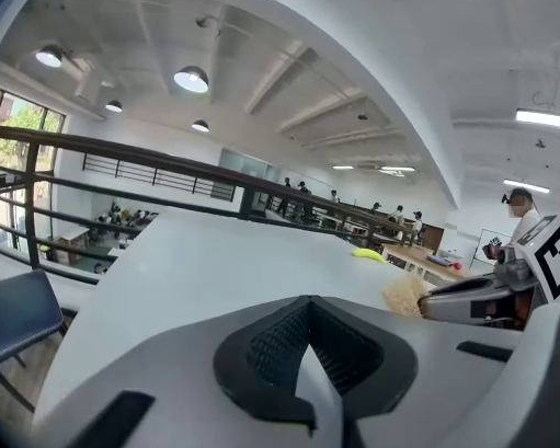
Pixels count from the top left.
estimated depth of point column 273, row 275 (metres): 0.39
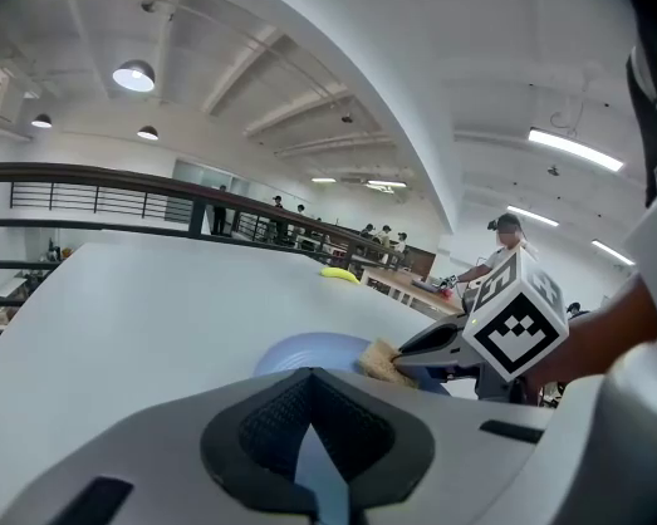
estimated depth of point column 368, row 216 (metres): 5.95
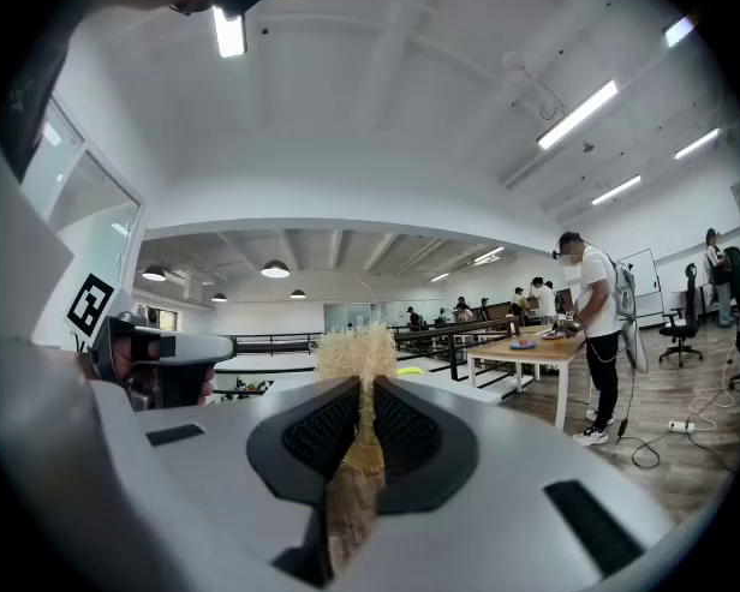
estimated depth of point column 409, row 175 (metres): 2.07
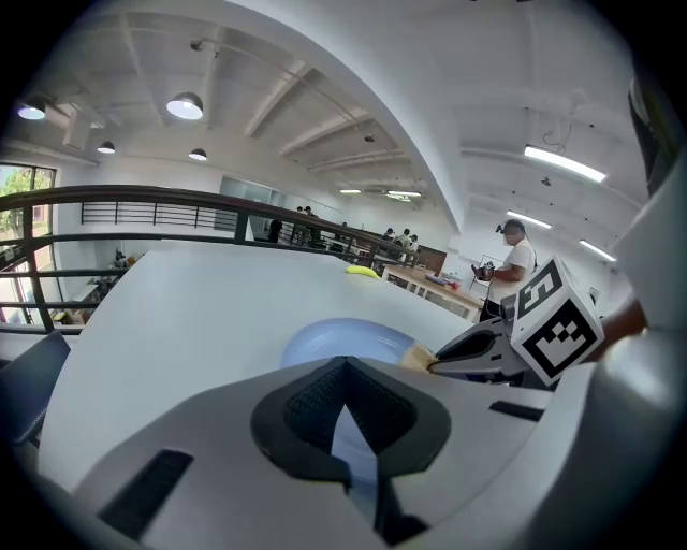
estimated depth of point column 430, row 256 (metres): 5.22
